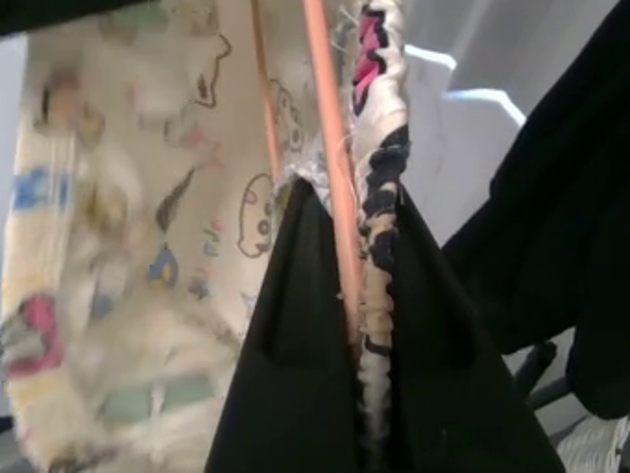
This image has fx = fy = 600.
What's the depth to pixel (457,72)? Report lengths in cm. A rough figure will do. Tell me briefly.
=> Seen from the camera, pixel (457,72) lies at a depth of 145 centimetres.
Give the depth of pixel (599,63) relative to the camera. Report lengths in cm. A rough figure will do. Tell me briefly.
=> From the lens, pixel (599,63) is about 59 centimetres away.
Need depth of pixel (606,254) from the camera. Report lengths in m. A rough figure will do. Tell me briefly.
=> Pixel (606,254) has a depth from the camera of 0.55 metres.
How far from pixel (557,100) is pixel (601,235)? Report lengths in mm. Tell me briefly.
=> Pixel (601,235) and pixel (557,100) sit about 169 millimetres from each other.
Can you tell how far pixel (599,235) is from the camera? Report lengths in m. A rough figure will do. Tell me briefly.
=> In this image, the depth of pixel (599,235) is roughly 0.56 metres.
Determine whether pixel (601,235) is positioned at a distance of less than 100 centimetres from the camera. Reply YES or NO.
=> YES
